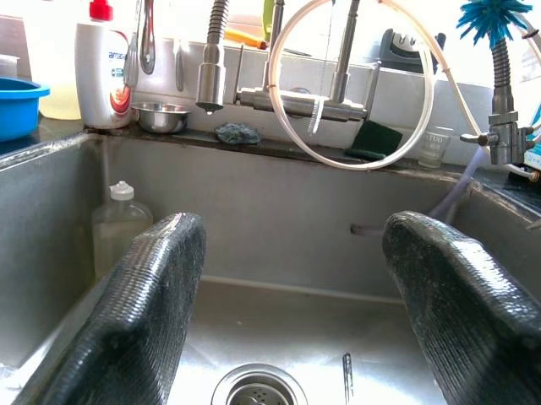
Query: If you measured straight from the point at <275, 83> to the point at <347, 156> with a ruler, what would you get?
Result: It comes to 5.9 in.
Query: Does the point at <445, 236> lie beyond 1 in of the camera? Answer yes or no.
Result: Yes.
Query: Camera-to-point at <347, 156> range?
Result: The depth is 19.5 in.
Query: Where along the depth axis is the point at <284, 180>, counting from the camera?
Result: About 19.5 in from the camera.
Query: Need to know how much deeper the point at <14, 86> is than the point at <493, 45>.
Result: Estimated 3.7 in.
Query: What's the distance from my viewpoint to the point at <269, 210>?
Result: 20.1 in or so.
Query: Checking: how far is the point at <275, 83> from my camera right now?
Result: Close to 17.6 in.
